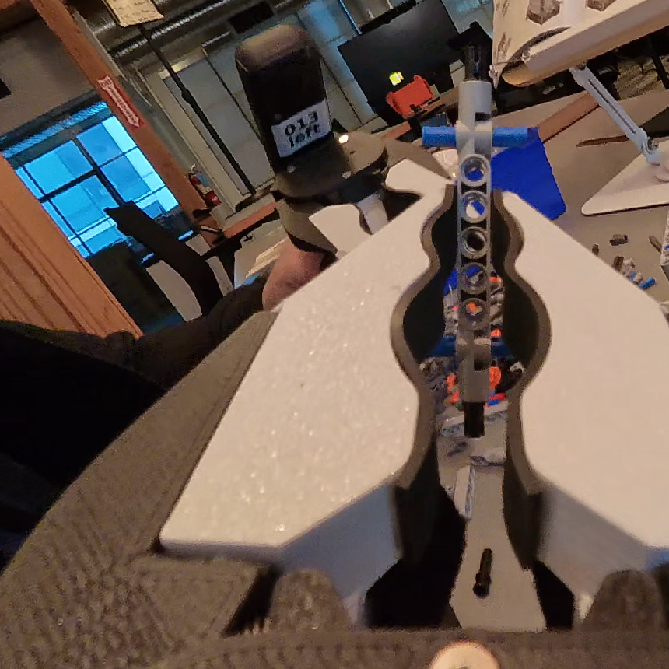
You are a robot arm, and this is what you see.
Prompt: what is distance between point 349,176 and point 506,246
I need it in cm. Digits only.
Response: 27.4

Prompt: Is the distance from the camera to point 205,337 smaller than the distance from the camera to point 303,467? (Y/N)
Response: N

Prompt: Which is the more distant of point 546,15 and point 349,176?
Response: point 546,15

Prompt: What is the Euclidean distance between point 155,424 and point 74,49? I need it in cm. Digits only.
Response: 584.2

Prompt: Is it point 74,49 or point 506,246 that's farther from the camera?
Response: point 74,49

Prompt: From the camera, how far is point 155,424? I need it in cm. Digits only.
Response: 8.5

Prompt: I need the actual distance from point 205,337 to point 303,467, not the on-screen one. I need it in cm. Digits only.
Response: 49.6

